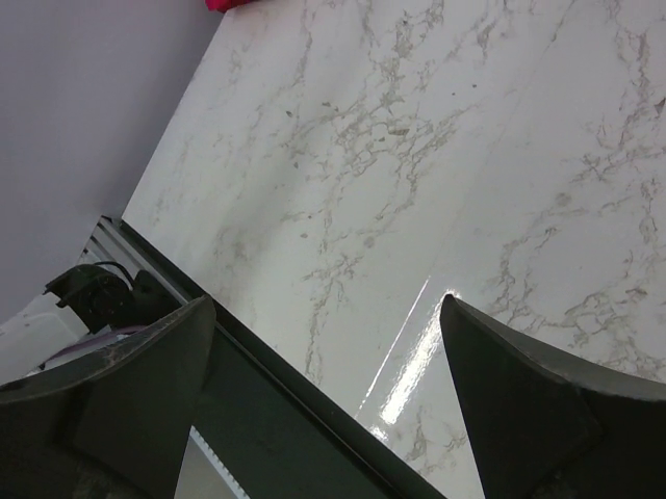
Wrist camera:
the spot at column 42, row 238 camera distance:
73.7 cm
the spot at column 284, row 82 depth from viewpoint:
60.5 cm
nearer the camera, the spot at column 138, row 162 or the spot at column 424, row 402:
The spot at column 424, row 402
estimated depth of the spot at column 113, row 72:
70.8 cm
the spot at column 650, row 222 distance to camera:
32.2 cm
